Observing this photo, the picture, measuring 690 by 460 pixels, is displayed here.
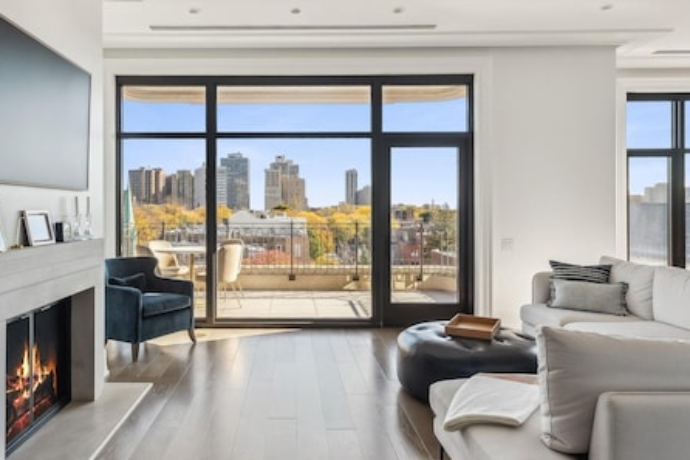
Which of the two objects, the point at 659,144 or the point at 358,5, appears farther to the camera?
the point at 659,144

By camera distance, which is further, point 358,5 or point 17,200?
point 358,5

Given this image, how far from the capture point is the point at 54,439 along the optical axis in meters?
2.89

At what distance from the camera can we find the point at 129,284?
16.8 feet

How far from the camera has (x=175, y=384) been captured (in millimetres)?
3934

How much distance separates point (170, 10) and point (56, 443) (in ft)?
12.3

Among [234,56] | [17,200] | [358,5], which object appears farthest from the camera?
[234,56]

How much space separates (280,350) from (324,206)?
1883mm

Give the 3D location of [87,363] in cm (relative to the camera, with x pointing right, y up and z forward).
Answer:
(-168, -87, 352)

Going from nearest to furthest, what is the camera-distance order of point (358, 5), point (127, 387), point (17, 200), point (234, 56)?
point (17, 200) < point (127, 387) < point (358, 5) < point (234, 56)

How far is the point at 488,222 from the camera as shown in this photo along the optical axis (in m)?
6.04

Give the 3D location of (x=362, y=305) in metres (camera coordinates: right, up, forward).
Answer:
(0.20, -0.86, 6.27)

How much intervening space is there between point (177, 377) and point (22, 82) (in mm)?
2331

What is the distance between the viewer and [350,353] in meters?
4.89

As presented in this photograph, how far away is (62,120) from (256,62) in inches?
120

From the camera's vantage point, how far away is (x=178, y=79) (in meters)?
6.03

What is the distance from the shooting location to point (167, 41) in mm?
5675

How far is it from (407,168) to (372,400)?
3.23 meters

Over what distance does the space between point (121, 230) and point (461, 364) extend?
4140 millimetres

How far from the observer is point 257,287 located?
6283 millimetres

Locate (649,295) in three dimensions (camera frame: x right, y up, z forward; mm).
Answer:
(2457, -531, 4564)

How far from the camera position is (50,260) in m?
2.81

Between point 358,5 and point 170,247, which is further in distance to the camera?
point 170,247
